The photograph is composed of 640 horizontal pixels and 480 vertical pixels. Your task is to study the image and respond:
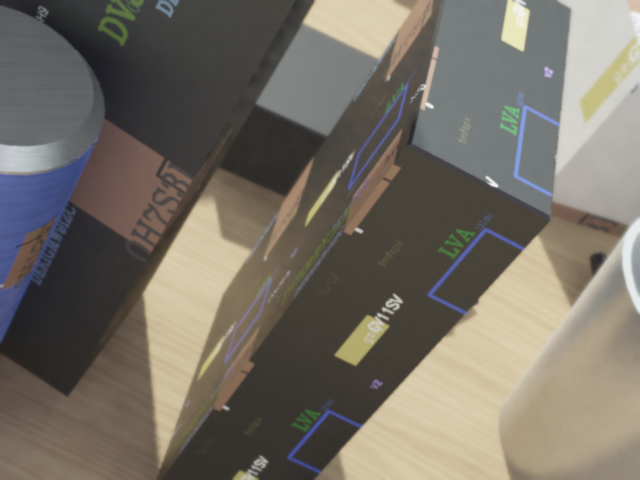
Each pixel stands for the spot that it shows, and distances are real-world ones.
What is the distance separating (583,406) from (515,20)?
0.155m

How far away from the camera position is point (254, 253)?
43.0 centimetres

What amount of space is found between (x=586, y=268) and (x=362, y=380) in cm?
25.1

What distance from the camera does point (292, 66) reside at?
0.497 meters

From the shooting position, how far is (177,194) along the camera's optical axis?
0.333 m

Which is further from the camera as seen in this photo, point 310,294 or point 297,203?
point 297,203

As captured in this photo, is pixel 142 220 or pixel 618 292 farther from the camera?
pixel 618 292

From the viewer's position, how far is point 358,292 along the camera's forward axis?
316mm

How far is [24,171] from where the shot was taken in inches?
11.02

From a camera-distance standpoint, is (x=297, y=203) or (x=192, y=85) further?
(x=297, y=203)

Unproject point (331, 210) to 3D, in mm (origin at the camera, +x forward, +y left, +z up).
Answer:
(331, -3, 8)

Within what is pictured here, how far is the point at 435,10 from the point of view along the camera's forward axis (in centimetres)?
32.6

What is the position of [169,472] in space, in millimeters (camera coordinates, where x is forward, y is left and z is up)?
(386, 46, -71)

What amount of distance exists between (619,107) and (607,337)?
5.63 inches

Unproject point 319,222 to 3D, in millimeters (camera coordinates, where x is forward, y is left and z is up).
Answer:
(340, 0, 5)

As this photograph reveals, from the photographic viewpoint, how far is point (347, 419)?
0.351m

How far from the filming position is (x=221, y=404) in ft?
1.173

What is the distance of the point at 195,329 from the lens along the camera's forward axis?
44.4cm

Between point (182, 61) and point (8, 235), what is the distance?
0.193 feet

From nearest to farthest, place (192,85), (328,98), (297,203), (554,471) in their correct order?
(192,85) → (297,203) → (554,471) → (328,98)

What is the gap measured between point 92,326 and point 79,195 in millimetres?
50

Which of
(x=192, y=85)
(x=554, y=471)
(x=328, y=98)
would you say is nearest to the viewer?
(x=192, y=85)

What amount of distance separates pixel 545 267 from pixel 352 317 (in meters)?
0.246
